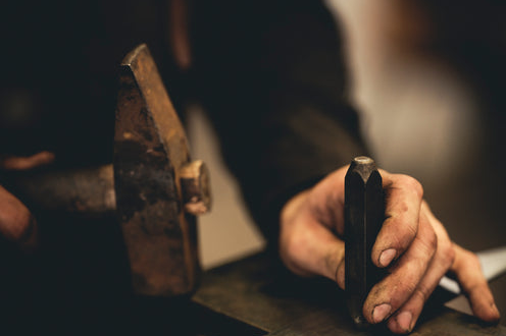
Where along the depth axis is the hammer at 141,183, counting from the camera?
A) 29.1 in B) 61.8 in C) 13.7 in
C
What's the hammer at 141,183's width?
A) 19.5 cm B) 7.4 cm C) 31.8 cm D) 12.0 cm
D
